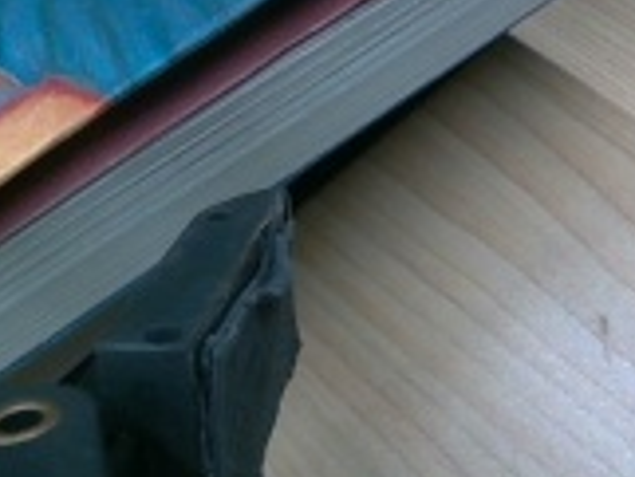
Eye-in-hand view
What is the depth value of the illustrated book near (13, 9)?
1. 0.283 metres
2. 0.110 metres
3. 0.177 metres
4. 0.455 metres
2
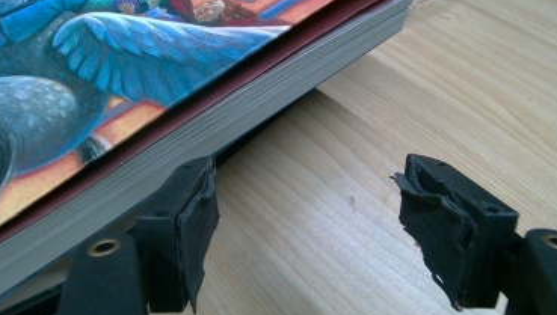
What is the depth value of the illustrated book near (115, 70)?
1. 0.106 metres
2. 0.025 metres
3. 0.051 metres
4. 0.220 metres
1
